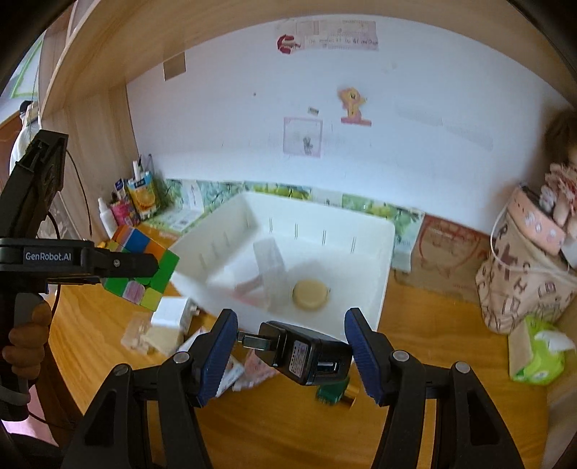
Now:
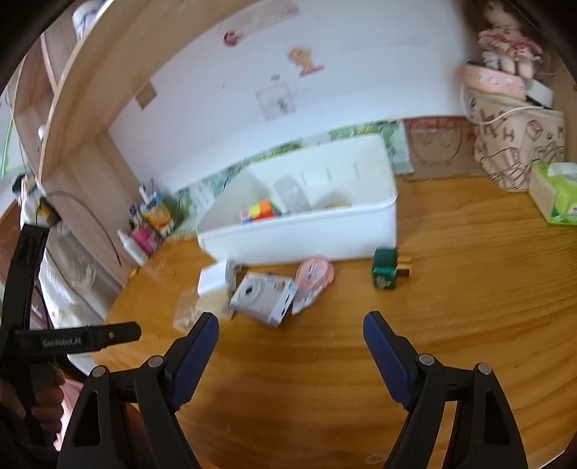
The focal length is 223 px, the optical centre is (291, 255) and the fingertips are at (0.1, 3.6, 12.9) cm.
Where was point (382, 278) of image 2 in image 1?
[324, 399]
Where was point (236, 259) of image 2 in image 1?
[196, 302]
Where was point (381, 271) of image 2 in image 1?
[325, 395]
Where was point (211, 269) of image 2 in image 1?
[170, 300]
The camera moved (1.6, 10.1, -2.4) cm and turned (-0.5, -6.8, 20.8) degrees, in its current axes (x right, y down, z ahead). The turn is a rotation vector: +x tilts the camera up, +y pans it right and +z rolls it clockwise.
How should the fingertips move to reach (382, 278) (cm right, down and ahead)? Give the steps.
In image 1: (324, 399)
Lens distortion: too large to triangulate
Estimated depth ~ 21.6 cm
Right of the camera ~ 9.3 cm
Down from the camera ~ 2.4 cm
Offset = (right, down, depth) - fingertips = (9.3, 2.4, 21.6) - (0.1, 3.6, 12.9) = (9.2, -1.2, 8.7) cm
Is that point where the fingertips would close? no
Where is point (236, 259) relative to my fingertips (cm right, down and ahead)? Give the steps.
In image 1: (196, 302)
Lens distortion: too large to triangulate
Estimated depth ~ 34.7 cm
Right of the camera ~ -8.8 cm
Down from the camera ~ 0.7 cm
Offset = (right, down, depth) - fingertips = (-8.8, 0.7, 34.7) - (0.1, 3.6, 12.9) = (-8.9, -2.9, 21.8) cm
Is that point where the fingertips would close? no
